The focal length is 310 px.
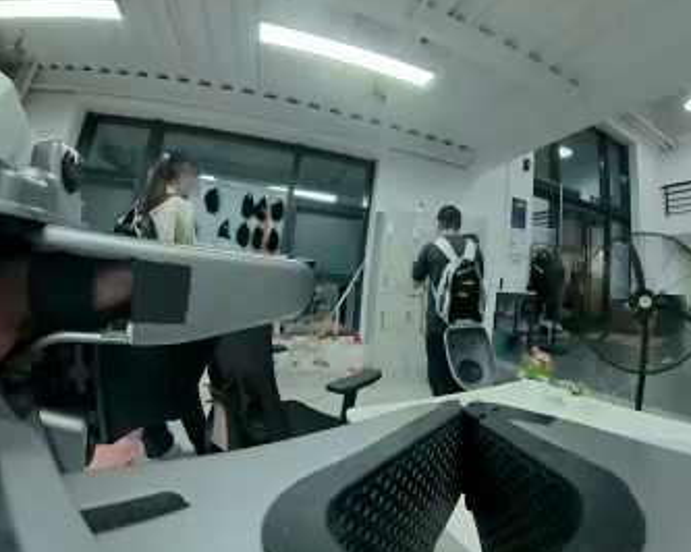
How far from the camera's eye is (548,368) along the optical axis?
2.565ft

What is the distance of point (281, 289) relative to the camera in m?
0.139

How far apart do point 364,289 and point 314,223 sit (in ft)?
3.176

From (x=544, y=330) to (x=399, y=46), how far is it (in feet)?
13.606

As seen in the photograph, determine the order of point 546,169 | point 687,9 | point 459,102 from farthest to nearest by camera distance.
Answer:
point 546,169
point 459,102
point 687,9

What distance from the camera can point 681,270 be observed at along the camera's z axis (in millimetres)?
976

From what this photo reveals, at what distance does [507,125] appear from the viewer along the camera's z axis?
111.67 inches

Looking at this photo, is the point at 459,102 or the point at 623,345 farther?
the point at 459,102

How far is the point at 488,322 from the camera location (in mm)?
3297

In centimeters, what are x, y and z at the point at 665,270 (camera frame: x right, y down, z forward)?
(161.3, 0.5, 105.7)

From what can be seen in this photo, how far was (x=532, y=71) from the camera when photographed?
180.1 centimetres

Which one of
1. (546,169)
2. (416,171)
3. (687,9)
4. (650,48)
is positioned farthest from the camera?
(546,169)

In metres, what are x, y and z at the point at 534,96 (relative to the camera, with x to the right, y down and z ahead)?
(1.603, -1.668, 2.209)

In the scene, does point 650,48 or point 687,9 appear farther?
point 650,48

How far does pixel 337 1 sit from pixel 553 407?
7.581 ft

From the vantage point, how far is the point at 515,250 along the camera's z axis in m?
3.913

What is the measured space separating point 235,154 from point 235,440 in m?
3.346

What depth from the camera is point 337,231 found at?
12.559 ft

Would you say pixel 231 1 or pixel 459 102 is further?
pixel 459 102

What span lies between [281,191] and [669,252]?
370.6cm

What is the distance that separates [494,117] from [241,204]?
2.934m

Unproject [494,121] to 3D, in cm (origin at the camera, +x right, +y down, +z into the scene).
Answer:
(149.6, -167.7, 283.1)

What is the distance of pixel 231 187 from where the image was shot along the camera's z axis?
363.6cm
